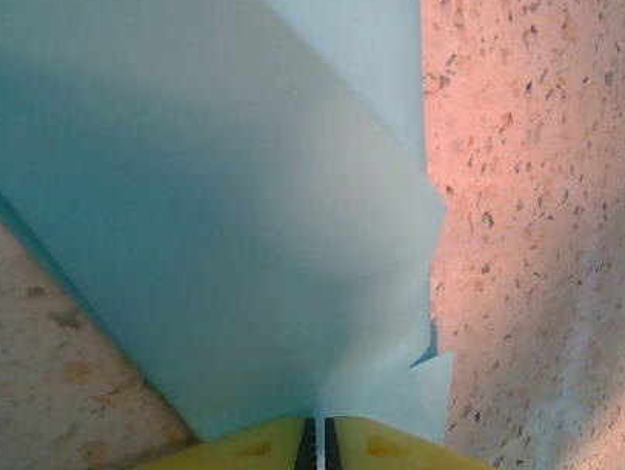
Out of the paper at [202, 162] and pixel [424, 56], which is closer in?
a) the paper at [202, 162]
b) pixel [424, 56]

a

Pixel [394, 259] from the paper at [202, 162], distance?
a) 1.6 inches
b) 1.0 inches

a

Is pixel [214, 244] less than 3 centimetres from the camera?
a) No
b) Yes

a

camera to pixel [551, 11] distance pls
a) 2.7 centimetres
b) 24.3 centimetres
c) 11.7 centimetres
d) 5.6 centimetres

c

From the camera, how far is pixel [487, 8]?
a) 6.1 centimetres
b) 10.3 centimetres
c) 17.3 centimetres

b

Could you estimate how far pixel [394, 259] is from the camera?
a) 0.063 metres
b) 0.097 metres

b

